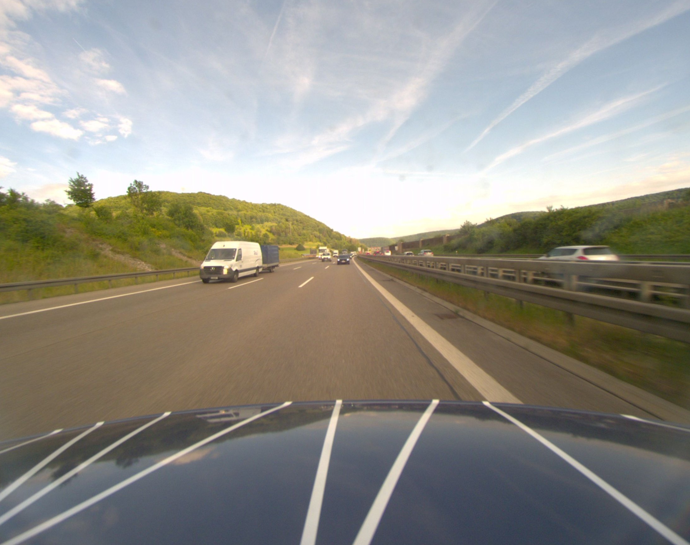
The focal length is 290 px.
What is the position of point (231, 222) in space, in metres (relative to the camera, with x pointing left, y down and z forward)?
(25.68, -11.38, 63.29)

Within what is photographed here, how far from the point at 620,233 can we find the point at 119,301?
39409 mm

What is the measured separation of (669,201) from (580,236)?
697cm

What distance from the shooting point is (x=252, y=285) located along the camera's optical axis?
15925mm

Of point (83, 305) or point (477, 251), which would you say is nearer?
point (83, 305)

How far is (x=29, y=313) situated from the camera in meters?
9.14

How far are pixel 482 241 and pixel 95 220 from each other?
53.8m

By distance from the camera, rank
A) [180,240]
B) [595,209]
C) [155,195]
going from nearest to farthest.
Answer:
[595,209], [180,240], [155,195]

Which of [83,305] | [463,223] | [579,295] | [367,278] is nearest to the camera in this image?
[579,295]

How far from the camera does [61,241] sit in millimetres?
20209

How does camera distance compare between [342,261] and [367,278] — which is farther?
[342,261]

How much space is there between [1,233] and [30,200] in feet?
21.9

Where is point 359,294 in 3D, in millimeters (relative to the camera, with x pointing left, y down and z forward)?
(-549, 861, 11435)

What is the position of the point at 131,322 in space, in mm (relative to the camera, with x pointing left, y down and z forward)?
(5718, 1317, 7593)

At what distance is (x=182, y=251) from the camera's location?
36253 millimetres

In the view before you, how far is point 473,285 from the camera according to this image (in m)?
7.16

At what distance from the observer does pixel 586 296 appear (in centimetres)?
581

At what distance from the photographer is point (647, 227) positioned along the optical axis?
2583 cm

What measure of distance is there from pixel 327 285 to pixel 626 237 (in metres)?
29.5

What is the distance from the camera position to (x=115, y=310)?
930 cm

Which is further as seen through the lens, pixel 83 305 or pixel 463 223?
pixel 463 223

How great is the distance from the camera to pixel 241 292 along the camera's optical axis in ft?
43.2

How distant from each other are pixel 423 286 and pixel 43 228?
2572 centimetres
